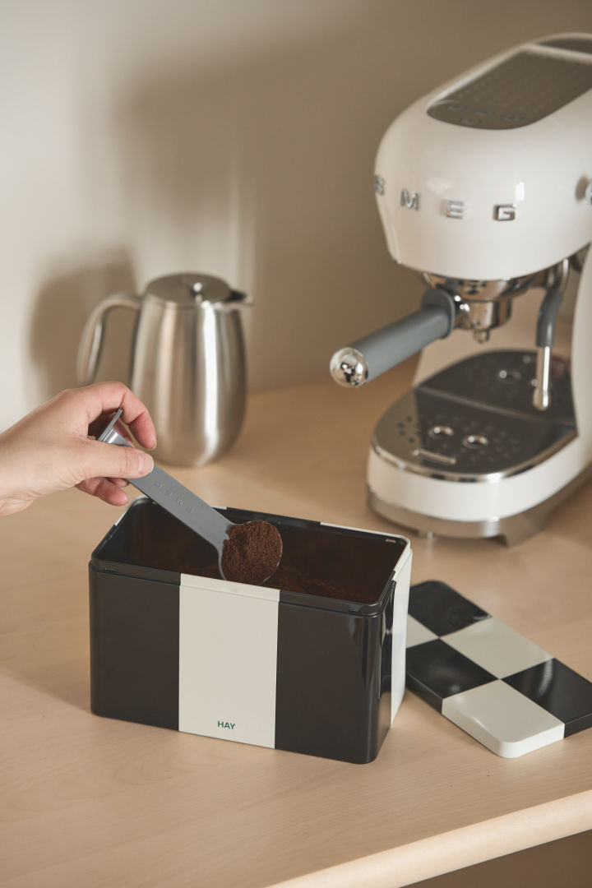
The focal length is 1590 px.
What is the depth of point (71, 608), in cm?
118.4
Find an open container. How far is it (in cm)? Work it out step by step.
Location: (252, 635)
Opposite edges: (92, 612), (404, 654)
Size in the image = sqrt((404 - 92)^2 + (654 - 612)^2) = 315 px
True size: about 20.7 cm
Distance = focal length * true size / size in the image = 1590 * 20.7 / 315 = 104.5 cm
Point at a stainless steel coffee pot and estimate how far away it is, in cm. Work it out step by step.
Location: (181, 363)
Opposite edges: (156, 279), (211, 458)
Size in the image = sqrt((211 - 156)^2 + (458 - 279)^2) = 187 px
True size: about 15.8 cm
Distance = focal length * true size / size in the image = 1590 * 15.8 / 187 = 134.3 cm
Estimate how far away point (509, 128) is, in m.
1.166
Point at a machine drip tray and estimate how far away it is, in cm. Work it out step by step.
Location: (478, 420)
Opposite edges: (372, 441), (570, 400)
Size in the image = sqrt((570 - 372)^2 + (441 - 400)^2) = 202 px
True size: about 16.8 cm
Distance = focal length * true size / size in the image = 1590 * 16.8 / 202 = 132.2 cm
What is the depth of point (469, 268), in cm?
118.3
